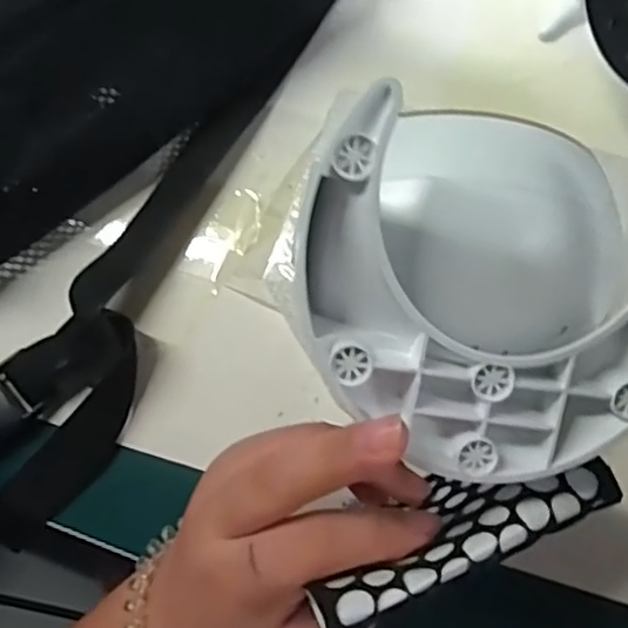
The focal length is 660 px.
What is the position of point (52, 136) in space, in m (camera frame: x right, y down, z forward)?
(-0.121, -0.084, 0.314)

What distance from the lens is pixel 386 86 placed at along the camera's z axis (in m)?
0.16

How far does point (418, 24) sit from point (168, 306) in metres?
0.20

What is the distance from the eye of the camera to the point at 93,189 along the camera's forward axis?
0.33 m

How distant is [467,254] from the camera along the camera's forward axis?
0.20 metres

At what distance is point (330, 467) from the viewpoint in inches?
7.14

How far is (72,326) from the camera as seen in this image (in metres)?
0.32

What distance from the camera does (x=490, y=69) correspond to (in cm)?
33.4

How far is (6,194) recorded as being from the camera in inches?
12.52

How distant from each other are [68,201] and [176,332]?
0.09 meters

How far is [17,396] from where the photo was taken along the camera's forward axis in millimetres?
316

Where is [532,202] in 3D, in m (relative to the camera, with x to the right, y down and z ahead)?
(0.068, -0.035, 0.200)

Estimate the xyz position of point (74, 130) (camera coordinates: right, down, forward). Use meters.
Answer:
(-0.111, -0.088, 0.315)

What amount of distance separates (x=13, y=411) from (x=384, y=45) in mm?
255

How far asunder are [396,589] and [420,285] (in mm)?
86

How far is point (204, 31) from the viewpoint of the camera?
31.3 cm
